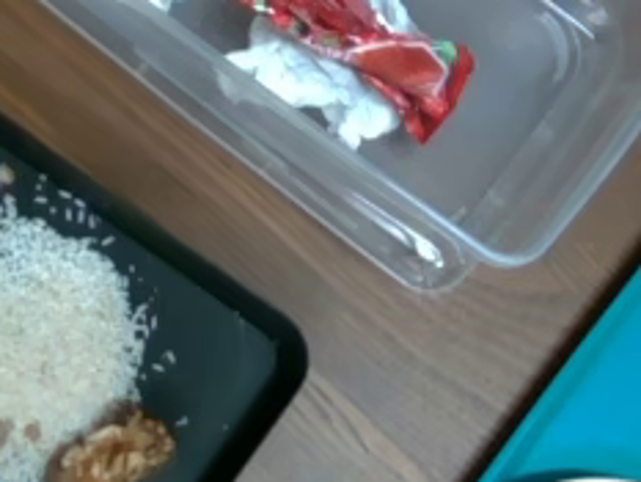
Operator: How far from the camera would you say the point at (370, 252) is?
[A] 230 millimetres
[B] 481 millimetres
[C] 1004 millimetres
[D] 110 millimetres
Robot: B
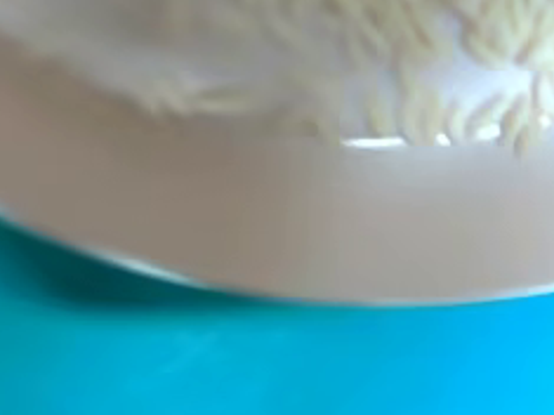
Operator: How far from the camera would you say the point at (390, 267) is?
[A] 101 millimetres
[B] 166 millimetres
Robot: A
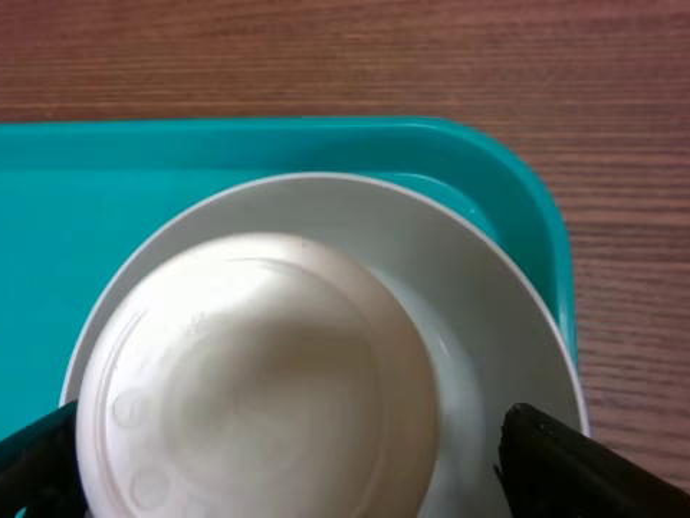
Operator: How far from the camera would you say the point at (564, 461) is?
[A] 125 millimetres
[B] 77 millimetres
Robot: B
